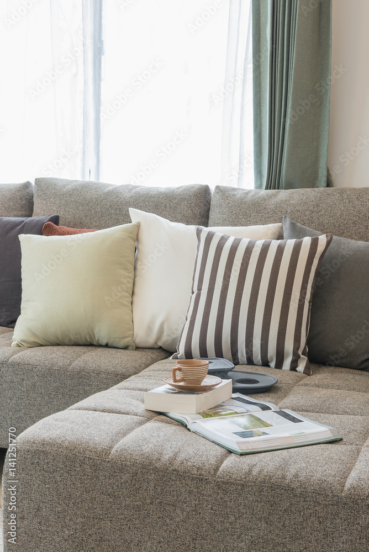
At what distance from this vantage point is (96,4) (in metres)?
2.87

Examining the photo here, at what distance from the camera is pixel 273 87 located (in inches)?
93.9

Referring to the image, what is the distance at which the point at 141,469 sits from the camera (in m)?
0.96

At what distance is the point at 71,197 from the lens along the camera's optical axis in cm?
234

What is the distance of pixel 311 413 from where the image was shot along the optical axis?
1.20 meters

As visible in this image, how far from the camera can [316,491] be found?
85 cm

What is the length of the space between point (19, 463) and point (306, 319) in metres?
0.94

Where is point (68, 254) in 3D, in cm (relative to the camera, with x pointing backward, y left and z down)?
(-192, 44, -8)

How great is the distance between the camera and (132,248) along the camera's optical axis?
6.44 ft

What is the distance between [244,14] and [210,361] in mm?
1936

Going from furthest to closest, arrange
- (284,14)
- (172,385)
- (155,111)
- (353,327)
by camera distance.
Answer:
1. (155,111)
2. (284,14)
3. (353,327)
4. (172,385)

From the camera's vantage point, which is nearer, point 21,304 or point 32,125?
point 21,304

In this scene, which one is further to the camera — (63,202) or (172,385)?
(63,202)

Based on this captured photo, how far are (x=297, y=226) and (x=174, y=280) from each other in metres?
0.48

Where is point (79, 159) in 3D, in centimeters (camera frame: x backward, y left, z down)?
(-297, 61, -68)

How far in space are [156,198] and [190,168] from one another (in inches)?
23.2

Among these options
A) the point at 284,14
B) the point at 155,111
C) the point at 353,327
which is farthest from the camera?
the point at 155,111

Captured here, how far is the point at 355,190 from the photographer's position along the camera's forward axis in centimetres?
191

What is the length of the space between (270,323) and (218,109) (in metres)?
1.48

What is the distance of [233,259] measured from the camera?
5.49 feet

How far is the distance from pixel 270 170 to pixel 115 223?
2.58 ft

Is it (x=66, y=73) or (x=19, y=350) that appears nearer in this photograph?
(x=19, y=350)

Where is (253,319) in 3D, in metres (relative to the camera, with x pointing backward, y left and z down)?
(-1.58, -0.21, 0.14)
